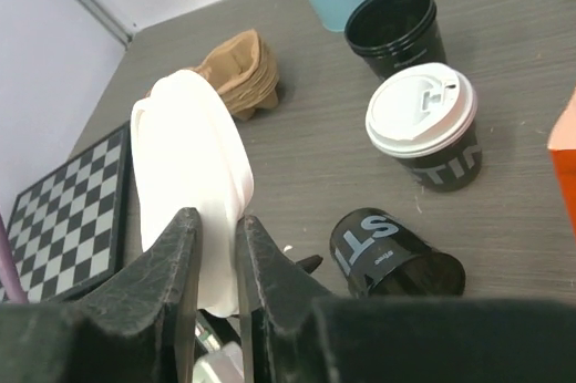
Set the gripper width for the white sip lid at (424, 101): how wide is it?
about 8.8 centimetres
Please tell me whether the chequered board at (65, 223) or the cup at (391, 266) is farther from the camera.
the chequered board
